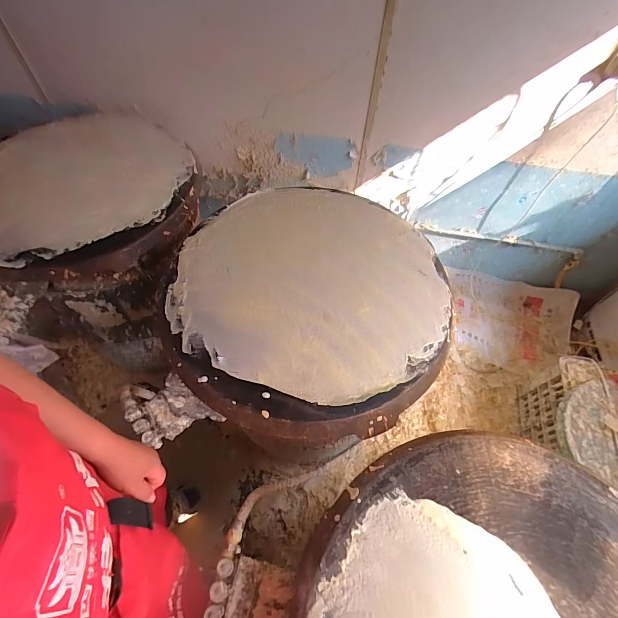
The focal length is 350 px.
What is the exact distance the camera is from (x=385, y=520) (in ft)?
1.752

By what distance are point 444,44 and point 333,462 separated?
134.8 centimetres

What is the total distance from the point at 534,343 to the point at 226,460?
142.4 centimetres

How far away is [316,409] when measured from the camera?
622 millimetres

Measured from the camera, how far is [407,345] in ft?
2.276

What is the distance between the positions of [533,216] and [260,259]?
1.148 m

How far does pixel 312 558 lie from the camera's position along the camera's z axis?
20.16 inches

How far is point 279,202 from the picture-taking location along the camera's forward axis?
891 mm

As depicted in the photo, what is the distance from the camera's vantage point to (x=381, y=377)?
0.656 metres

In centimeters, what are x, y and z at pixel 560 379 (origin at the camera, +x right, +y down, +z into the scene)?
(86.1, 24.2, 118.3)

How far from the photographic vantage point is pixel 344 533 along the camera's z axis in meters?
0.525

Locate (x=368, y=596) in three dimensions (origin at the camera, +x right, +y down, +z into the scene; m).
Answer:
(0.084, 0.404, 0.484)

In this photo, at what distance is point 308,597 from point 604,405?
1092 millimetres

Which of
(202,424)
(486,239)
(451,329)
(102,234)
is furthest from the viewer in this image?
(486,239)

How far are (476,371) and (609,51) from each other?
1.111m

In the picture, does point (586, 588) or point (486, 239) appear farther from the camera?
point (486, 239)

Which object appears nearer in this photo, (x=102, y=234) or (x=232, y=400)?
(x=232, y=400)

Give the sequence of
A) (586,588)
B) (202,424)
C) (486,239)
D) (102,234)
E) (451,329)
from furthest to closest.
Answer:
1. (486,239)
2. (202,424)
3. (102,234)
4. (451,329)
5. (586,588)

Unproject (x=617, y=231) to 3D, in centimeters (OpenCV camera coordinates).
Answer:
(119.8, -29.9, 134.1)

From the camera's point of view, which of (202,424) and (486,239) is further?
(486,239)

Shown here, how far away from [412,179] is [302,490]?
121.1 centimetres

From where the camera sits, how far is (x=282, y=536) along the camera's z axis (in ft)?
3.806

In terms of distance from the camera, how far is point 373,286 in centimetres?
78.1
